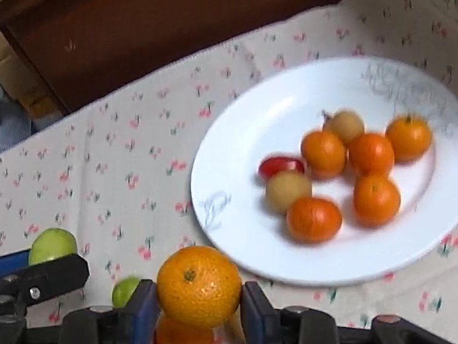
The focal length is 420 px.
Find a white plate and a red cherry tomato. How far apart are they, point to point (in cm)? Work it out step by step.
White plate: at (273, 116), depth ≈ 33.2 cm
Red cherry tomato: at (273, 164), depth ≈ 27.7 cm
Difference across the image ≈ 4.4 cm
Depth difference = 33.2 - 27.7 = 5.5 cm
Distance = sqrt(difference across the image^2 + depth difference^2) = sqrt(4.4^2 + 5.5^2) = 7.0 cm
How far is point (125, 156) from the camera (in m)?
0.385
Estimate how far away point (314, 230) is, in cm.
23.0
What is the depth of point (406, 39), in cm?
32.9
